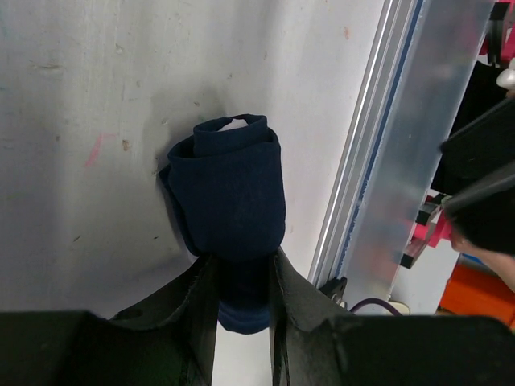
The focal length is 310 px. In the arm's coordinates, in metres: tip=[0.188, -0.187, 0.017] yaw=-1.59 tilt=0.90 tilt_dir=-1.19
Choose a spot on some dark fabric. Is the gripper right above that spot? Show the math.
Dark fabric: at (222, 178)
Going straight down, the gripper lands at: (223, 234)
Error right in the image: about -0.019 m
Error up in the image: about 0.047 m
Image right, in the arm's axes = (cos(yaw), sin(yaw)) = (cos(-1.59), sin(-1.59)) = (-0.019, -1.000)
Image up, in the arm's axes = (-sin(yaw), cos(yaw)) = (1.000, -0.019)
Move = error right * image right + error up * image up = -0.019 * (-0.019, -1.000) + 0.047 * (1.000, -0.019) = (0.047, 0.018) m
Goal = tip + move = (0.188, -0.187) + (0.047, 0.018) = (0.235, -0.169) m
Length of the move = sqrt(0.047^2 + 0.018^2) = 0.050 m
Lined up (within 0.02 m)? 0.050 >= 0.02, so no
